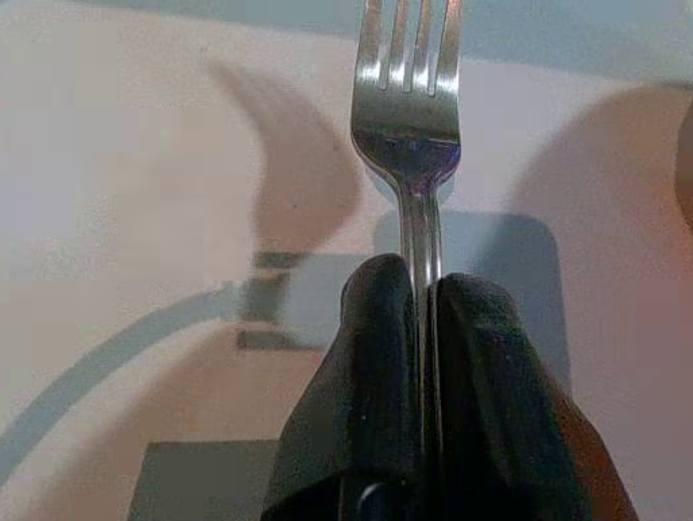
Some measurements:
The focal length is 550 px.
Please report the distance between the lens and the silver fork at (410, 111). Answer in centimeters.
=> 12.8 cm
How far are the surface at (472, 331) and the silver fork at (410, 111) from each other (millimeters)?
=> 70 mm
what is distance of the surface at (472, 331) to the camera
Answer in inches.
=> 3.0 in
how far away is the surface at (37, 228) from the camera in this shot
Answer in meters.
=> 0.124 m
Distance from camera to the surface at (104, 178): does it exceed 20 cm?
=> No
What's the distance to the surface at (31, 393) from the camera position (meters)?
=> 0.107 m
